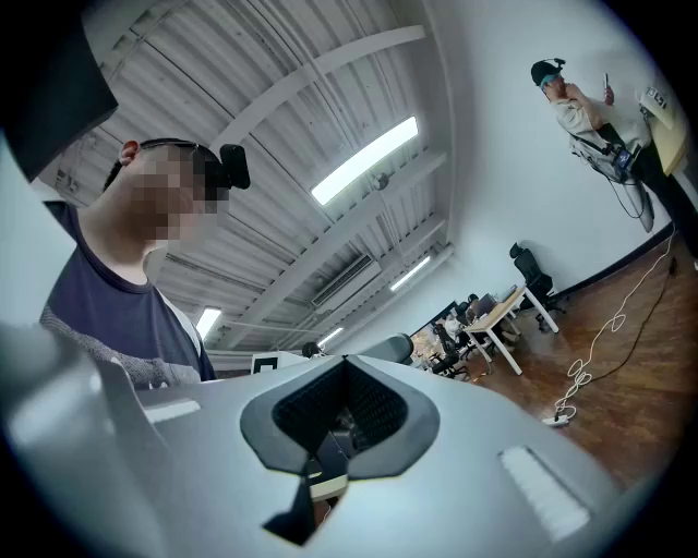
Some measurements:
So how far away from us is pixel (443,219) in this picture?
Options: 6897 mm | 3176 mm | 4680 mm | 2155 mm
3176 mm
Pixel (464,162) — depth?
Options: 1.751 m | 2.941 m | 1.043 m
1.751 m
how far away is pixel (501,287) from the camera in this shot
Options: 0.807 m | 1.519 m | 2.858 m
2.858 m
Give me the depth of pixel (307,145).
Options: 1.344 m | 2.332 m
1.344 m
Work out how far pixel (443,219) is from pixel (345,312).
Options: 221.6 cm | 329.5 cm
329.5 cm
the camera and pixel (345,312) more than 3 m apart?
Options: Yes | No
Yes
